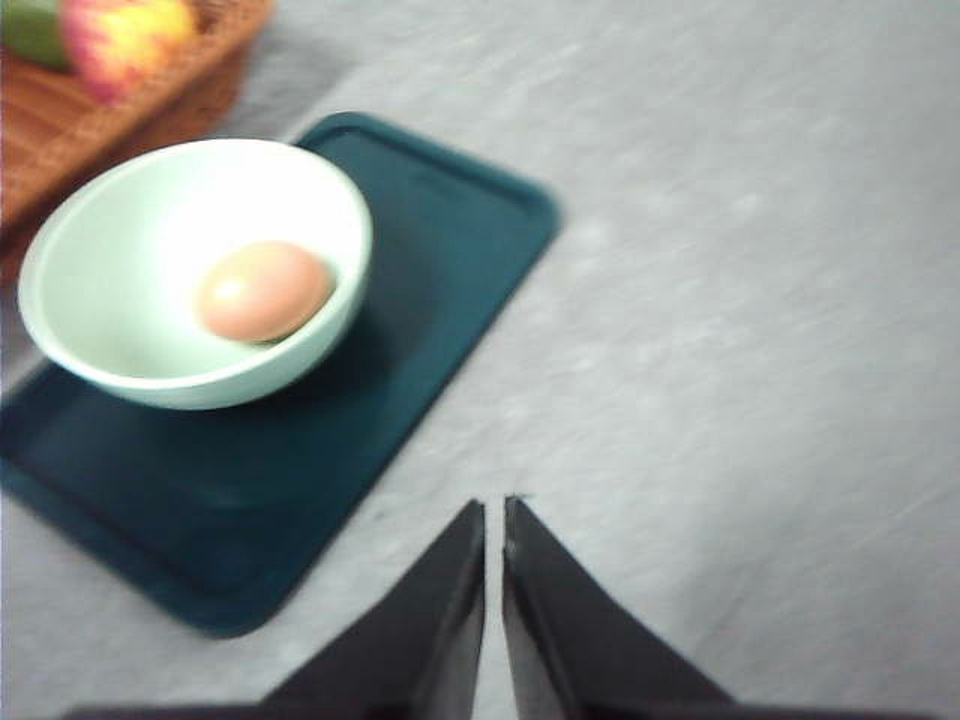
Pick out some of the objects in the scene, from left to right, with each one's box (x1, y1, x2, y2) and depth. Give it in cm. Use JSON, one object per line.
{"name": "brown wicker basket", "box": [0, 0, 272, 285], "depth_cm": 39.2}
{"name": "dark green tray", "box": [0, 114, 558, 636], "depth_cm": 27.8}
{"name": "light green bowl", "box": [18, 140, 372, 410], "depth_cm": 29.2}
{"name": "red yellow fruit", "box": [62, 0, 200, 102], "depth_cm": 34.7}
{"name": "brown egg", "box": [195, 242, 333, 342], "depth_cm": 28.9}

